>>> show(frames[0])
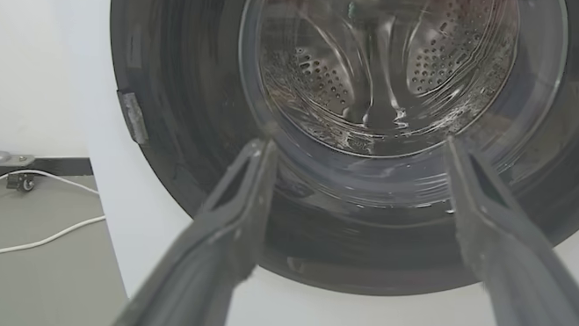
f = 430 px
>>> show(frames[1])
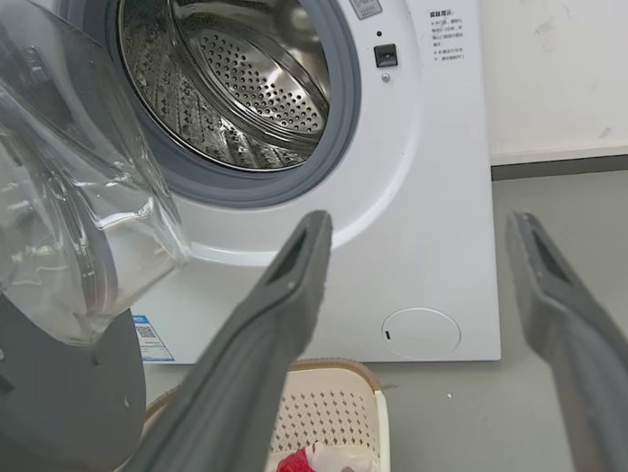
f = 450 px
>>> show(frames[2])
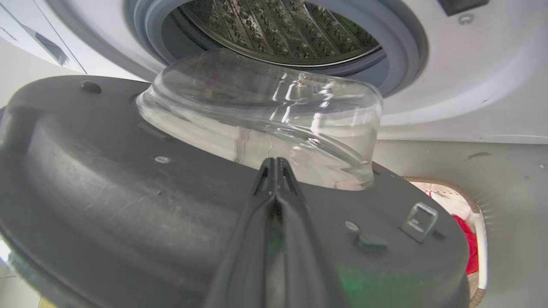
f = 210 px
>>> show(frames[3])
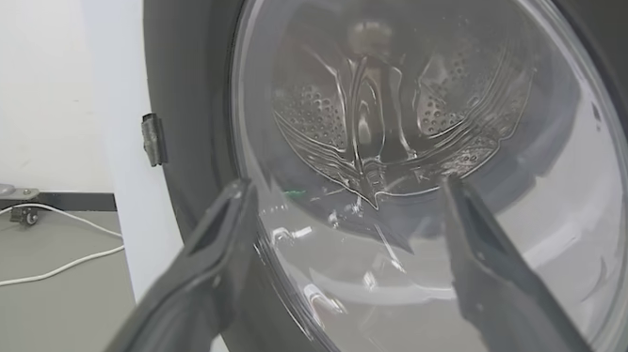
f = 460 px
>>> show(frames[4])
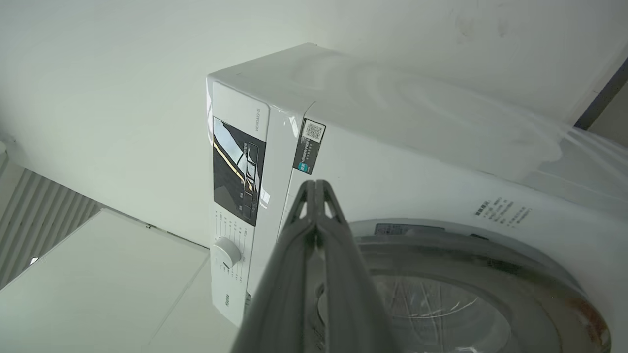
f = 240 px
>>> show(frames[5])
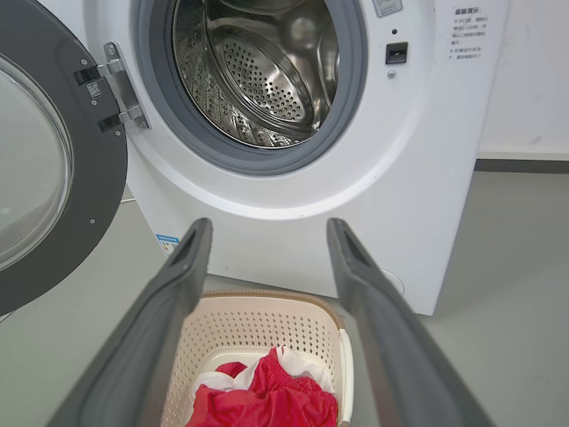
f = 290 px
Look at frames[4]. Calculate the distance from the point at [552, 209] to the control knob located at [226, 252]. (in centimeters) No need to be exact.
45 cm.
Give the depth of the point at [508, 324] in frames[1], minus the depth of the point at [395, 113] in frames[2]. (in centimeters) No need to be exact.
36 cm.
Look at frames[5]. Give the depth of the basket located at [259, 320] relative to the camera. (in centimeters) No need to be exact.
54 cm.
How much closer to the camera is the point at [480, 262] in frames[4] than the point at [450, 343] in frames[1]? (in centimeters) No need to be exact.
38 cm.
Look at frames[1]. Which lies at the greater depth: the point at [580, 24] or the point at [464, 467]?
The point at [580, 24].
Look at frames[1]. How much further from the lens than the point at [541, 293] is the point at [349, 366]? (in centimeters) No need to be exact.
48 cm.
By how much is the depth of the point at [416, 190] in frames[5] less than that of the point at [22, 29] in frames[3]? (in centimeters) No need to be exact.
59 cm.
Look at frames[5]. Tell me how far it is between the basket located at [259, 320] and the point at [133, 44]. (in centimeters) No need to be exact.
50 cm.
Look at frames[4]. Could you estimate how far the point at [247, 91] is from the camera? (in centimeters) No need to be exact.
29 cm.
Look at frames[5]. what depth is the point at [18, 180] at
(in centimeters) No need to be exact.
37 cm.
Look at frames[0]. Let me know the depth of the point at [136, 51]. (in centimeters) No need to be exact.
37 cm.
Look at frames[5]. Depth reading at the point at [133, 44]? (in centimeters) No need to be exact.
42 cm.
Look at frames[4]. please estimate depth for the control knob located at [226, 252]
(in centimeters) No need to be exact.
43 cm.
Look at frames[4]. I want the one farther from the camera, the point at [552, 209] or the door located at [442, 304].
The door located at [442, 304].
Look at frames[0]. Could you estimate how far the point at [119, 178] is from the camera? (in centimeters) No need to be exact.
47 cm.
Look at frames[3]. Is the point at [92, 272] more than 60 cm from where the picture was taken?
Yes.
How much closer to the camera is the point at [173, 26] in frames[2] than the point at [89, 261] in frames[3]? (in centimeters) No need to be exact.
72 cm.
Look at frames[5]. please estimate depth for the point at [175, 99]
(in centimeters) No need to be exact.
49 cm.
